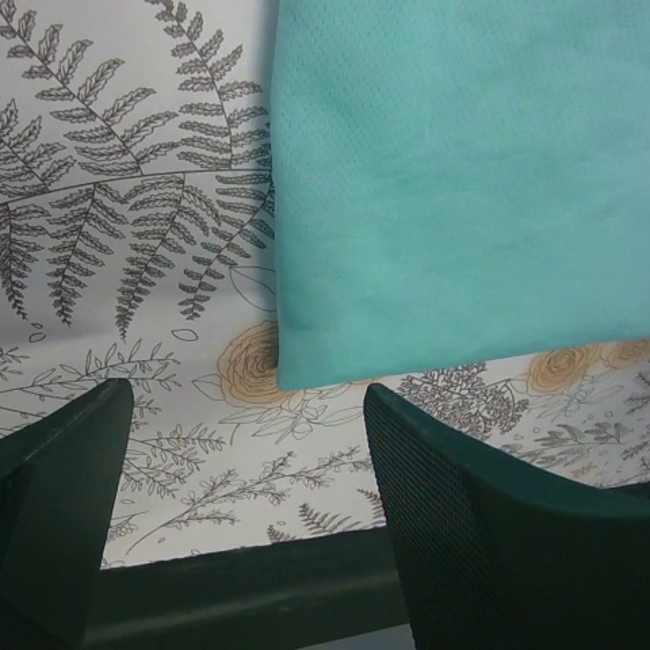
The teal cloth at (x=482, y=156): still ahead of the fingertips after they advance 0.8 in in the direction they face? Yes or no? yes
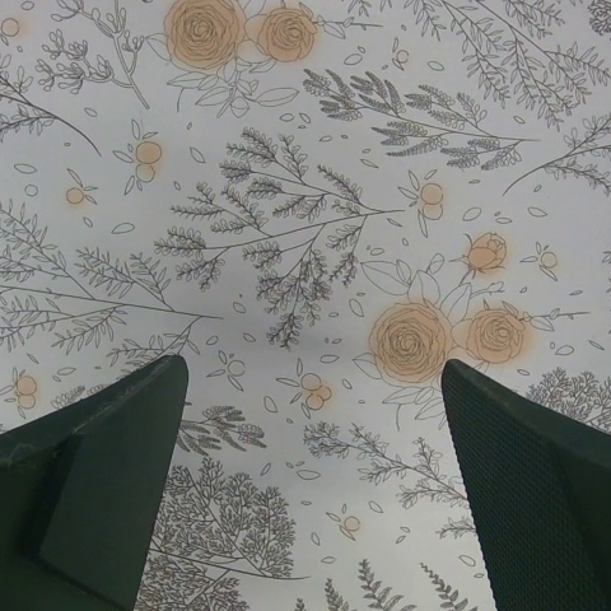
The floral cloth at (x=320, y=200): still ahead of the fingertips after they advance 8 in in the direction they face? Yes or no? no
